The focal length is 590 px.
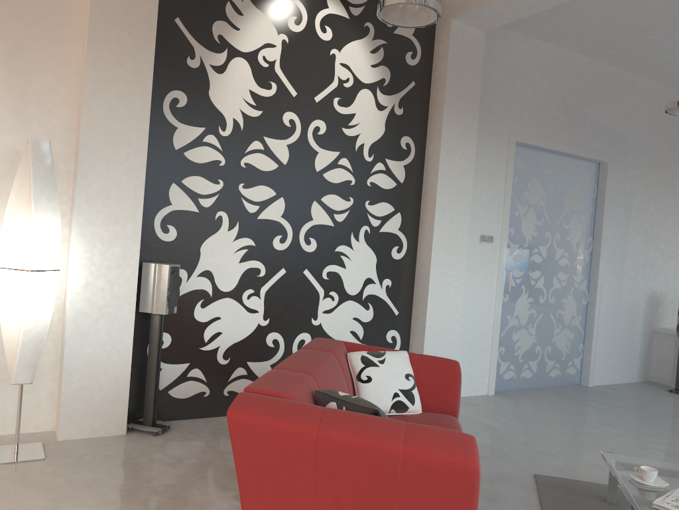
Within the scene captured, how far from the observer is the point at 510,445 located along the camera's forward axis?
4214 mm

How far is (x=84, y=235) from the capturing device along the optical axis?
11.8ft

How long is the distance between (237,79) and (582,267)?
14.1 ft

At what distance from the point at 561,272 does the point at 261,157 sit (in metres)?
3.64

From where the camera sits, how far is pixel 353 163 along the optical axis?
4.79m

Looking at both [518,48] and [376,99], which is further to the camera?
[518,48]

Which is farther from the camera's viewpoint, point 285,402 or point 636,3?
point 636,3

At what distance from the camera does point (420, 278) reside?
5116 millimetres

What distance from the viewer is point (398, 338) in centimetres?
512

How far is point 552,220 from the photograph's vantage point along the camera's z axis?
6182 mm

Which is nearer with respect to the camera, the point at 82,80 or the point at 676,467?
the point at 676,467

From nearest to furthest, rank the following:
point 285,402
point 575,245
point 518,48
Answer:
point 285,402, point 518,48, point 575,245

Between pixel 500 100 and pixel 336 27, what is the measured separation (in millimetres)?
1844

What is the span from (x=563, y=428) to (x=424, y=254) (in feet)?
5.92

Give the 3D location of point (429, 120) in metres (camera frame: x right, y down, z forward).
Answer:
(0.79, -1.17, 5.14)

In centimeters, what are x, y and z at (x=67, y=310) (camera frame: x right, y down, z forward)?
(-165, 34, 358)

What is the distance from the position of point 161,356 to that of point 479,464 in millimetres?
2677

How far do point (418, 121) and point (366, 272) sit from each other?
1390mm

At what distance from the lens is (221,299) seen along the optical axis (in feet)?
14.0

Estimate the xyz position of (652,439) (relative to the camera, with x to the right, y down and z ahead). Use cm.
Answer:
(246, 145, 463)

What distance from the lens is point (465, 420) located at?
4.75 metres

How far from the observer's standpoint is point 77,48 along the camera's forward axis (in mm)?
3706

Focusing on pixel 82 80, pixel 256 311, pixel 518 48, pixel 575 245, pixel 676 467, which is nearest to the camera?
pixel 676 467
